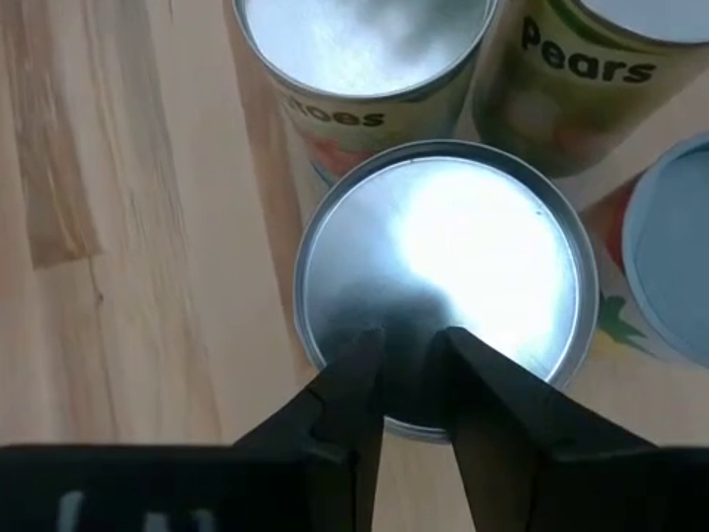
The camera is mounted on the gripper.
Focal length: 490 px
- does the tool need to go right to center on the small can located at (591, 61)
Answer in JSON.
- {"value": true}
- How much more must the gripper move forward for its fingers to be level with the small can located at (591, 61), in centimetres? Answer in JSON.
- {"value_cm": 4.8}
